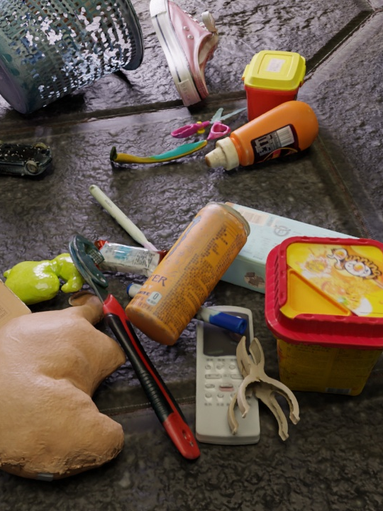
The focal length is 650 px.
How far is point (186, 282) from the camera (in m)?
0.615
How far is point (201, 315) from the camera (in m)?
0.662
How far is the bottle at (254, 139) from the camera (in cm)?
84.7
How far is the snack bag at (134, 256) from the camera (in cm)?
72.8
